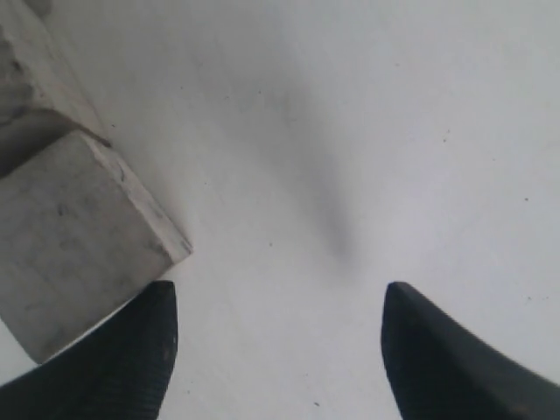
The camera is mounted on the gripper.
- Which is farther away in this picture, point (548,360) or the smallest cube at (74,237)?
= point (548,360)
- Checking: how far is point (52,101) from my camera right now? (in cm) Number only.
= 9.0
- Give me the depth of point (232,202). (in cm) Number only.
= 14.3
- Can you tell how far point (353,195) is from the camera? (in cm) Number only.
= 14.6
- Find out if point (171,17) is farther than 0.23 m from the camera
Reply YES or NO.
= NO
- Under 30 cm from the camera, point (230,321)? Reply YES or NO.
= YES
